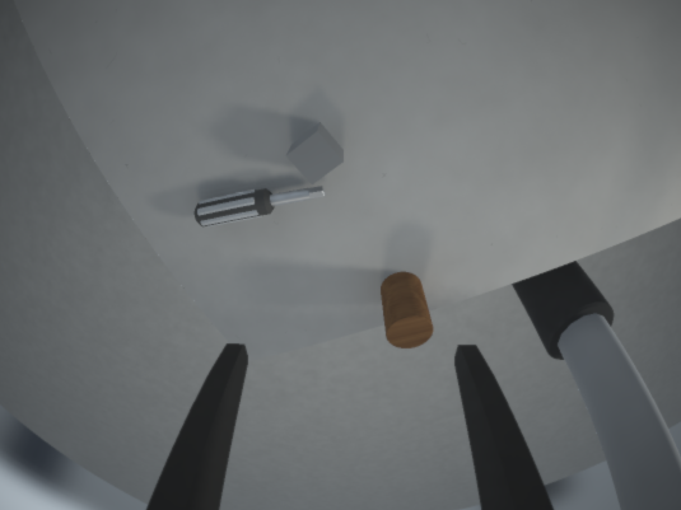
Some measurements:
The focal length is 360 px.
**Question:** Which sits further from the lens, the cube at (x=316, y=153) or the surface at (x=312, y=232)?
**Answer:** That would be the surface at (x=312, y=232).

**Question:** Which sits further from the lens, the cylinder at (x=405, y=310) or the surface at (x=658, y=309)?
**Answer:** That would be the surface at (x=658, y=309).

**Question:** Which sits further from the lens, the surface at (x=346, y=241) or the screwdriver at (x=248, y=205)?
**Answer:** That would be the surface at (x=346, y=241).

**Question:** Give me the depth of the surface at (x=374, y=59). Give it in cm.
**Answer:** 20.4 centimeters or so.

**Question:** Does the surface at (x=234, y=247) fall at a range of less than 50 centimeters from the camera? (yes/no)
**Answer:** yes

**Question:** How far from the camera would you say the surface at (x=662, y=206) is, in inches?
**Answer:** 9.8 inches or so.

